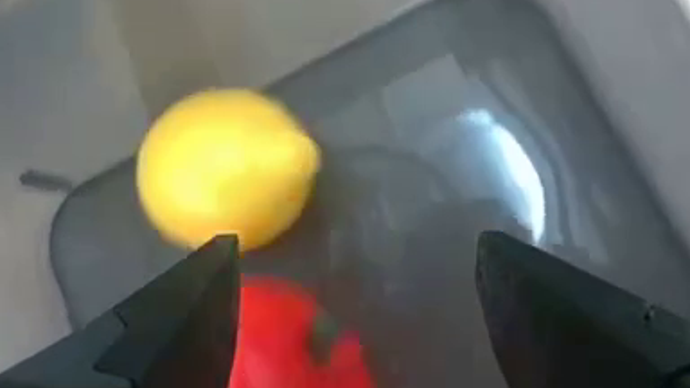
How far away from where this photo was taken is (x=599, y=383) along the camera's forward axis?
0.073 m

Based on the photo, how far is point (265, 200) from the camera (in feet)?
0.461

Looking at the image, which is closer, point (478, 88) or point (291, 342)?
point (291, 342)

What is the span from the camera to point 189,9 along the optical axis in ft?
0.631

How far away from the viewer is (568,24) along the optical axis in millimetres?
169

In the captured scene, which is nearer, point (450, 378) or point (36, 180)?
point (450, 378)

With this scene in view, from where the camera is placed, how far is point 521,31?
0.171m

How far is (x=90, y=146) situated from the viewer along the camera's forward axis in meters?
0.194

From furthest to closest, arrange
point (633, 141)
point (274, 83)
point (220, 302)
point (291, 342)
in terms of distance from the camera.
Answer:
point (274, 83)
point (633, 141)
point (291, 342)
point (220, 302)

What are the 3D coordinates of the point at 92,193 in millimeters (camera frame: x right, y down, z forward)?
(-85, 0, 191)

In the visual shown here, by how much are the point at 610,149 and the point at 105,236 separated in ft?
0.512

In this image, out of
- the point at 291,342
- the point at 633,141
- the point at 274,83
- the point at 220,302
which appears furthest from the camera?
the point at 274,83

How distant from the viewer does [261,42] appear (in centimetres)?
18.7

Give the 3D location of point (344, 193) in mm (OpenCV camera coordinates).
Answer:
(-1, 0, 177)

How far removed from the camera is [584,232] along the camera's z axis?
0.540 feet

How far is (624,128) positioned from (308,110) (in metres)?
0.090

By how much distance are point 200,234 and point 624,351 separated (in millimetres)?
101

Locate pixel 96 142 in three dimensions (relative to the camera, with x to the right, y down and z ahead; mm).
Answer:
(-85, -17, 194)

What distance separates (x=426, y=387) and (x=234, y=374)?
0.219 feet

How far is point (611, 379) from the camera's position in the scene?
0.071m

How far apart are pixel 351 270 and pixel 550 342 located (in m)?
0.095

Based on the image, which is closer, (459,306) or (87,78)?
(459,306)

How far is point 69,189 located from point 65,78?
4.0 centimetres
